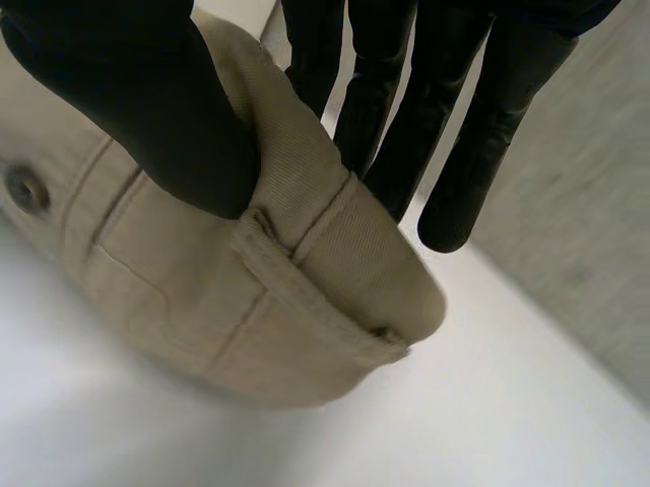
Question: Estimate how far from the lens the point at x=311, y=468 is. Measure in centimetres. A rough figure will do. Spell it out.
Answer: Twenty centimetres.

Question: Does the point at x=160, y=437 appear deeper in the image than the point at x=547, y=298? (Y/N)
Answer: N.

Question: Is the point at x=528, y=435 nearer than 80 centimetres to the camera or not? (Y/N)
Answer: Y.

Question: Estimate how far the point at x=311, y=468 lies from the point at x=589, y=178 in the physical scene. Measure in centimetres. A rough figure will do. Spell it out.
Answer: Fifty-three centimetres.

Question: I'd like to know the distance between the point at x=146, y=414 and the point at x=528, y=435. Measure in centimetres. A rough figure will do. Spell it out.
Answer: Thirty centimetres.

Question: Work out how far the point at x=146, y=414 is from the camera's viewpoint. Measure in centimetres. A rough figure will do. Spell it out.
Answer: Eighteen centimetres.

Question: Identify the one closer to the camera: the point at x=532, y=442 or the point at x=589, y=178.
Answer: The point at x=532, y=442.

